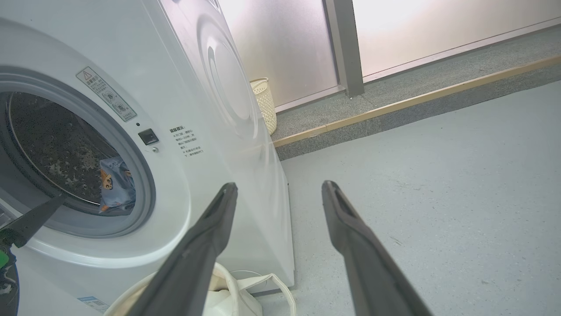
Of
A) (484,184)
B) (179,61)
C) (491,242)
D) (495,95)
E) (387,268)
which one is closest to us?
(387,268)

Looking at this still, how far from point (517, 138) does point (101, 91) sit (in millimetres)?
1119

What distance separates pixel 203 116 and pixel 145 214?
0.249m

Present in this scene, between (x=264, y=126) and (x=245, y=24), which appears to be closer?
(x=264, y=126)

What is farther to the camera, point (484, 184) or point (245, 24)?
point (245, 24)

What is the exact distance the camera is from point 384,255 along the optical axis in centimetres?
7.4

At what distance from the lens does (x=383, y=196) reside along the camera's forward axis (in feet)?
2.257

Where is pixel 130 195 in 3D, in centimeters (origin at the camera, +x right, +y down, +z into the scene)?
(-31.9, 8.3, 45.9)

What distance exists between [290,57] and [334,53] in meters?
0.224

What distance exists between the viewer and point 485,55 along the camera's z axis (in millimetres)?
1017

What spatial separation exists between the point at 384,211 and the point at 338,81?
78.4cm

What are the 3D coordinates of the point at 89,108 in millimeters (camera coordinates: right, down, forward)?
(-269, -68, 298)

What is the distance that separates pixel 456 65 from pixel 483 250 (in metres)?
0.961

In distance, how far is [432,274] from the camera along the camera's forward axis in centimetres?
46.1

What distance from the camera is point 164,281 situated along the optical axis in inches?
2.43

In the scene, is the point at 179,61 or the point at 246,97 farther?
the point at 246,97

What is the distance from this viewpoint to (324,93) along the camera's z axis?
118.1cm

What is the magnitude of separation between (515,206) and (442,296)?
32.0 centimetres

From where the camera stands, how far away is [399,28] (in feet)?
3.458

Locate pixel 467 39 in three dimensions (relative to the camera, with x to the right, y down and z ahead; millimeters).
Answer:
(985, -614, 1086)

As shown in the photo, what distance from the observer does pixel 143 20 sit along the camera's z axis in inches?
9.15

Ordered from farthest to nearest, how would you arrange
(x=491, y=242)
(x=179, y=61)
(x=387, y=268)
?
(x=491, y=242)
(x=179, y=61)
(x=387, y=268)

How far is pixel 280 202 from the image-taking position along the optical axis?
2.111ft
